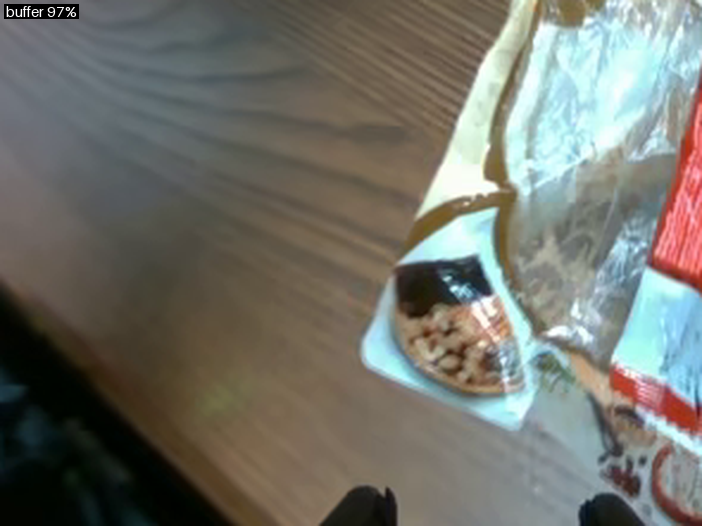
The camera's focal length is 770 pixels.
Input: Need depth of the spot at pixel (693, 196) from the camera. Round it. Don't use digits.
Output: fifteen centimetres
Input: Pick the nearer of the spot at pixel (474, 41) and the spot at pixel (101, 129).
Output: the spot at pixel (474, 41)
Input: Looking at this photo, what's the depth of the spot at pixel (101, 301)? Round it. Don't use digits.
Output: thirty-nine centimetres
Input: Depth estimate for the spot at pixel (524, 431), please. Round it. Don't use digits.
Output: twenty-four centimetres
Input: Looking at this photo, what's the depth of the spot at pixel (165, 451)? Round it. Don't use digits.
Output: thirty-eight centimetres
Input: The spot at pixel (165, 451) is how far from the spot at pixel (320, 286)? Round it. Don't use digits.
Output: fifteen centimetres
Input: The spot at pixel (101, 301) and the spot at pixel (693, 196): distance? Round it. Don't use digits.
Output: thirty centimetres
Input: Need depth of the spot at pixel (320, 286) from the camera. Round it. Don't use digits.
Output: twenty-eight centimetres
